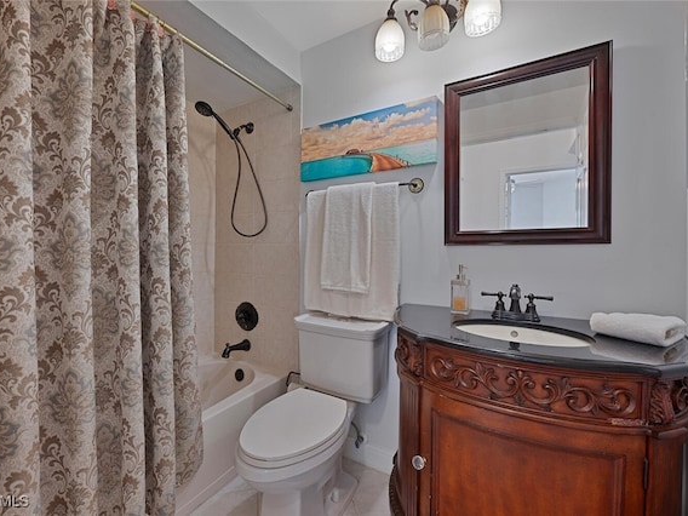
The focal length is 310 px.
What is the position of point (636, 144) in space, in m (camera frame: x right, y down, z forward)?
(1.08, -0.42, 1.20)

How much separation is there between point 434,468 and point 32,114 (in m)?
1.53

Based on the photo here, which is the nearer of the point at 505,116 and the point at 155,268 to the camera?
the point at 155,268

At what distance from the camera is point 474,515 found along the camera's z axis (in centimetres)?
95

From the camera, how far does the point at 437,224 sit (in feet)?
5.08

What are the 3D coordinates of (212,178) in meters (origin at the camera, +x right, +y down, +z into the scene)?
(-0.99, -0.60, 2.30)

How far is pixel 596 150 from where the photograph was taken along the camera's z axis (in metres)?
1.25

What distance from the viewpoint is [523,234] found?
1.36 meters

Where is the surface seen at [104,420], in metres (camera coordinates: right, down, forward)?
(-0.71, 0.48, 0.89)

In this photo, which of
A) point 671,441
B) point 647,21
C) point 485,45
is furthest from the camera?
point 485,45

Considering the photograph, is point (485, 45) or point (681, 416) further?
point (485, 45)

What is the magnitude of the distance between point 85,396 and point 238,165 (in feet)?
5.69

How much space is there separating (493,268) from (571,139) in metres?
0.60

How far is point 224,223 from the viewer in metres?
2.27

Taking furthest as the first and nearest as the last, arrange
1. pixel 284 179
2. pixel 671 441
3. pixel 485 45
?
1. pixel 284 179
2. pixel 485 45
3. pixel 671 441

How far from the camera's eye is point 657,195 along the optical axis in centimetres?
117

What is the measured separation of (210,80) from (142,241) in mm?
1383

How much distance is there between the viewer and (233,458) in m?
1.60

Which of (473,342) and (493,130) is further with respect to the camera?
(493,130)

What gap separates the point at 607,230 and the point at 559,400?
0.76 meters

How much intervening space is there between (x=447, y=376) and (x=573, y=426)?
319 millimetres

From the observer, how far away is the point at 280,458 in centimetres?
110

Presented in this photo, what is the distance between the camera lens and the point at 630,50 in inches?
47.4
